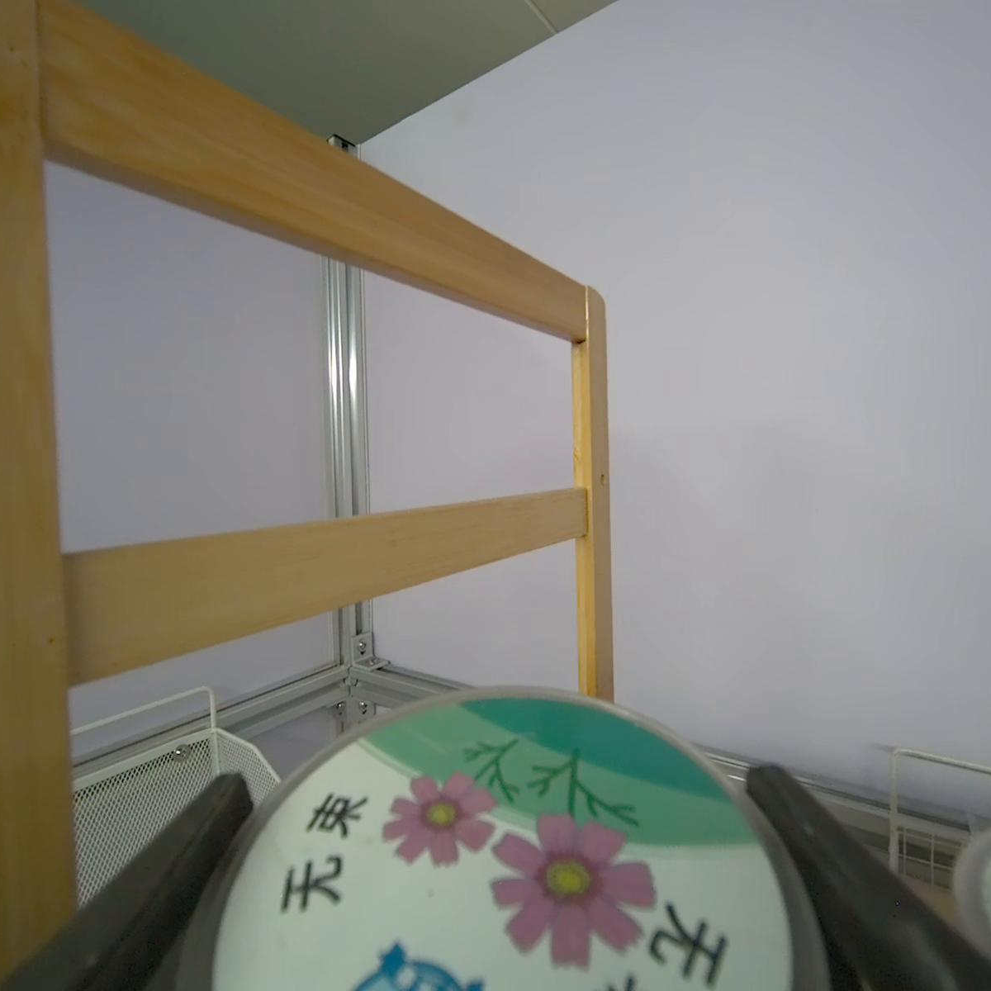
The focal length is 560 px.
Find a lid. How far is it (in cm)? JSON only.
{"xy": [507, 841], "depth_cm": 8.1}
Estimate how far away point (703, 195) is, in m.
0.399
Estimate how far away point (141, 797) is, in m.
0.435
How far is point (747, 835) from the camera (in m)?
0.080
